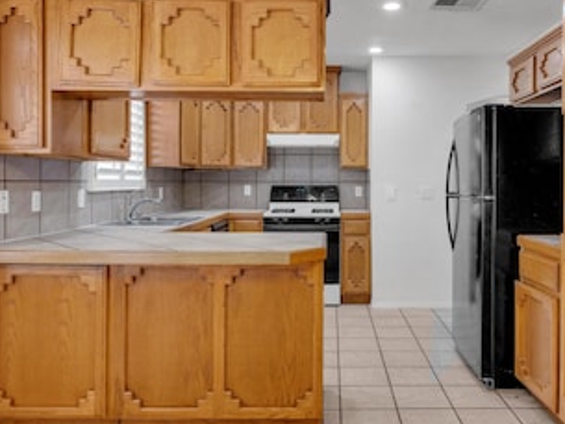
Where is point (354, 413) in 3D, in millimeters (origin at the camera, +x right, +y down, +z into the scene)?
(382, 1029, 2857)

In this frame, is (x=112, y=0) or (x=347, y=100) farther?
(x=347, y=100)

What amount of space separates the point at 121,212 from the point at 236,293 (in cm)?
206

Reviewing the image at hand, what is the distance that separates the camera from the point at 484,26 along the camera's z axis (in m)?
4.09

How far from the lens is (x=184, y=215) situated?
16.2 ft

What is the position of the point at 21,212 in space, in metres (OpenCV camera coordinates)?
(-1.34, -0.01, 3.03)

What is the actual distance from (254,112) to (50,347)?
11.1 feet

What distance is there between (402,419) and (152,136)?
3303 mm

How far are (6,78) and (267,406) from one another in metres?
1.98

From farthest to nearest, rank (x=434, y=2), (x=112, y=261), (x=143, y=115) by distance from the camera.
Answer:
(x=143, y=115) > (x=434, y=2) > (x=112, y=261)

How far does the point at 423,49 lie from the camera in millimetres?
4799

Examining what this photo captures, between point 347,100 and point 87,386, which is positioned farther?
point 347,100

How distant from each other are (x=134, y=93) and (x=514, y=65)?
2597mm

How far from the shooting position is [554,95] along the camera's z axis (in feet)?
10.7

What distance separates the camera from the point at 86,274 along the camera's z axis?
266 centimetres

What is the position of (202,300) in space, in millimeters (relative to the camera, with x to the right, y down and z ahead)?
(-355, 406, 2632)

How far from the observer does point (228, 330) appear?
103 inches

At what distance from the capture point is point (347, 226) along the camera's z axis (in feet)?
17.6

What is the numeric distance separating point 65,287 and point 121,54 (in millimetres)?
1130

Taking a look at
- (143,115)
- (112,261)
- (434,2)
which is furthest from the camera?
(143,115)

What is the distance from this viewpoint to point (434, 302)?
5173 mm

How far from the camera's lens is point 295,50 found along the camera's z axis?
2.63 m

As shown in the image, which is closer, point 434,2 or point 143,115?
point 434,2
